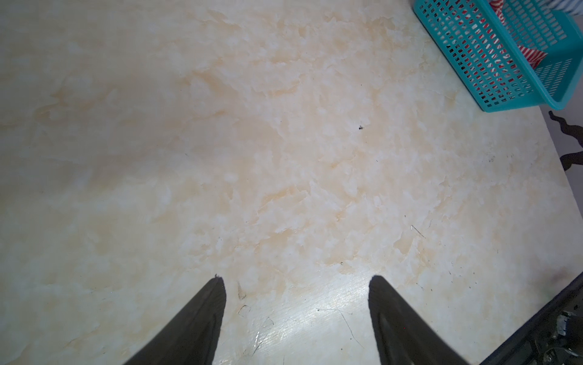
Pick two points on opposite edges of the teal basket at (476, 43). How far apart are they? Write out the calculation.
Real size ≈ 16.8 cm
Edges: (498, 18), (498, 110)
Apparent size = 110 − 18 = 92 px
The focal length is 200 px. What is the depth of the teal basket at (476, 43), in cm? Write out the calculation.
Depth = focal length × real size / apparent size = 200 × 16.8 / 92 = 36.5 cm
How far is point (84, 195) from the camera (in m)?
0.22
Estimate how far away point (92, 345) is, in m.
0.21
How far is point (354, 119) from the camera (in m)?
0.35
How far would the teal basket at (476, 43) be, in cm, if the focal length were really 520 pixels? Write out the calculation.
Depth = focal length × real size / apparent size = 520 × 16.8 / 92 = 95.0 cm
